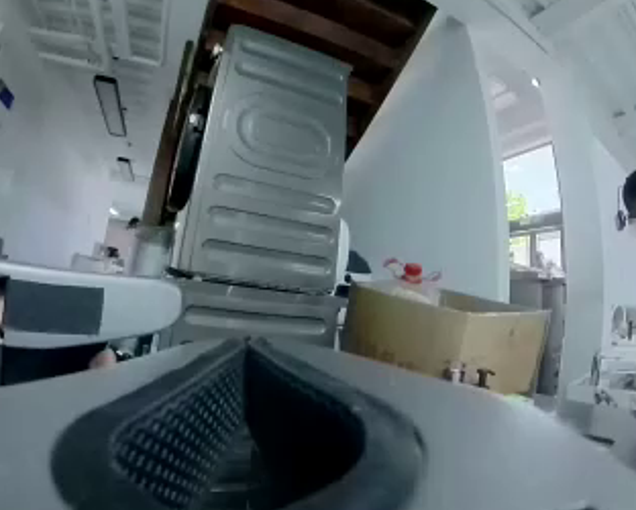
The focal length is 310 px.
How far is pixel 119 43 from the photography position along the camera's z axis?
1490 millimetres

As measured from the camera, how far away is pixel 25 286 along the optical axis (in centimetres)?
8.3

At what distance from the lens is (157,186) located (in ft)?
6.620

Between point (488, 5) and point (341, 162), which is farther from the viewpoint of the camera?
point (488, 5)

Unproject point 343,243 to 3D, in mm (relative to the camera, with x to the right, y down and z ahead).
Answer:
(83, -35, 1014)

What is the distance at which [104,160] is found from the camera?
3.498m

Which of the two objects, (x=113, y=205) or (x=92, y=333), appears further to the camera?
(x=113, y=205)

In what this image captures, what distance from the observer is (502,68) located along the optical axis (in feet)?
5.790

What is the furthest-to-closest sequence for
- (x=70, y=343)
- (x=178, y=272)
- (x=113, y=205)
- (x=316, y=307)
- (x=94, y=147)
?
1. (x=113, y=205)
2. (x=94, y=147)
3. (x=316, y=307)
4. (x=178, y=272)
5. (x=70, y=343)

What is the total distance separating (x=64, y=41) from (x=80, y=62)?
0.795 ft

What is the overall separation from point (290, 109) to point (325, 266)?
1.655 ft

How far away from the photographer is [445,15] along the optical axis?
146.3 cm

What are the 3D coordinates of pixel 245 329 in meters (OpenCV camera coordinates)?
(-0.190, 0.205, 0.826)

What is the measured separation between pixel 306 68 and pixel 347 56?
36.37 inches

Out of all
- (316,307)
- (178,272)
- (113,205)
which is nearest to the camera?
(178,272)

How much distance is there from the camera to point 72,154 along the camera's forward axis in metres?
2.593

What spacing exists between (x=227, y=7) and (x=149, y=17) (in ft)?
3.033

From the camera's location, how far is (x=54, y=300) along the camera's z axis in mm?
89

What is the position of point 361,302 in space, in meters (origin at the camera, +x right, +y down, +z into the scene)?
(0.169, 0.186, 1.226)

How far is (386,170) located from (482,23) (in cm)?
106.8

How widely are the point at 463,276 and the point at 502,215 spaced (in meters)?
0.325

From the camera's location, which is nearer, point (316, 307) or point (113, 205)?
point (316, 307)

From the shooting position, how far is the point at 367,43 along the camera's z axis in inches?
63.81
